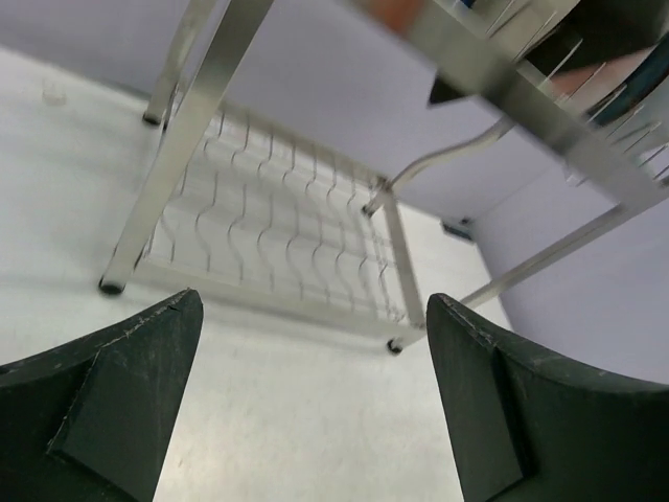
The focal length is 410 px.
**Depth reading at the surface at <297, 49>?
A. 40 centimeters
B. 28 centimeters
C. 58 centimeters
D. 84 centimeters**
C.

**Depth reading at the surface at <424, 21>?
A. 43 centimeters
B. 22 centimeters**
B.

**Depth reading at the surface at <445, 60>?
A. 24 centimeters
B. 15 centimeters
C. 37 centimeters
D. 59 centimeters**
A.

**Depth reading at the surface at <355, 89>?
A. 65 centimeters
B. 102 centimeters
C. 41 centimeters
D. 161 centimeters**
A.

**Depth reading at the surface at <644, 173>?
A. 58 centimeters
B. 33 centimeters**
B.

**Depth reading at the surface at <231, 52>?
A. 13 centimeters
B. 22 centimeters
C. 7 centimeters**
B.

